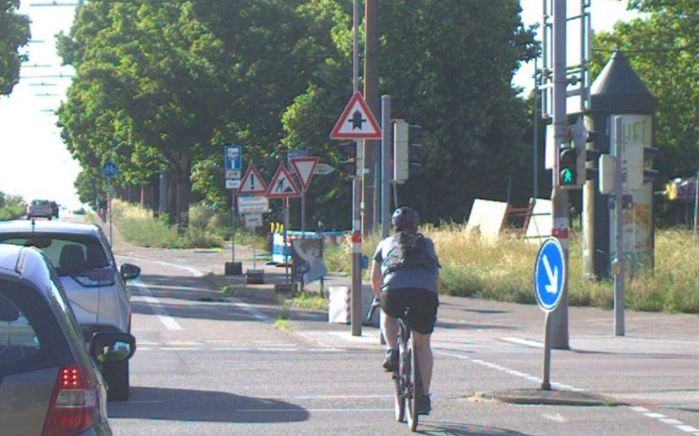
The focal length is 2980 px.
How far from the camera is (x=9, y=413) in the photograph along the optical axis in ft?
36.0

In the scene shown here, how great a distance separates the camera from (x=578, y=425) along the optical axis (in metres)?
24.3

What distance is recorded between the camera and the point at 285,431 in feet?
76.5

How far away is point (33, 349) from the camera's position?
12.4 m

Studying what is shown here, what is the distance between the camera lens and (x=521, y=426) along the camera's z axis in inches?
953

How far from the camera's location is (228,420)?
24.4 m

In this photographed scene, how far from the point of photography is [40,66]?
75.8 metres
